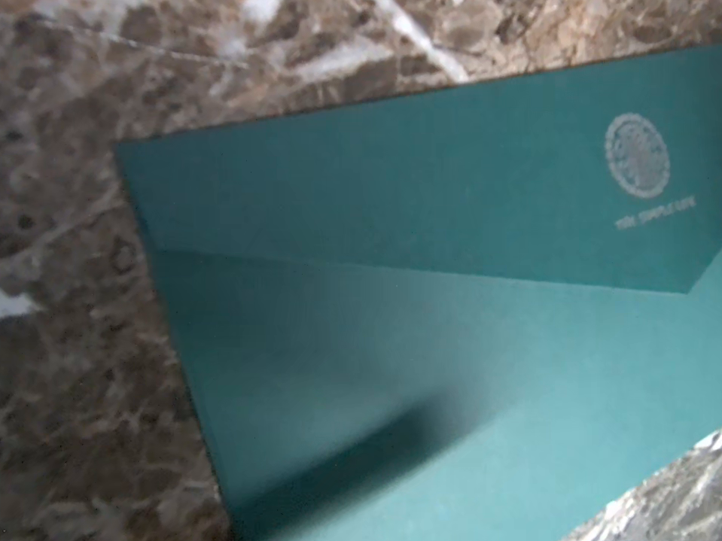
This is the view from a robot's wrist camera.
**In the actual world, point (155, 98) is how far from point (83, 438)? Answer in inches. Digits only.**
2.1

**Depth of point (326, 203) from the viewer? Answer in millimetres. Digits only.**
99

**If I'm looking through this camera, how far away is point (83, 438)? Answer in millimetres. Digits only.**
89

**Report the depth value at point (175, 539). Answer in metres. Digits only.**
0.096

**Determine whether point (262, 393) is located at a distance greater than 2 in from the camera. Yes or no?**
Yes

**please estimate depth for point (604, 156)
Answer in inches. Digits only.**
4.8

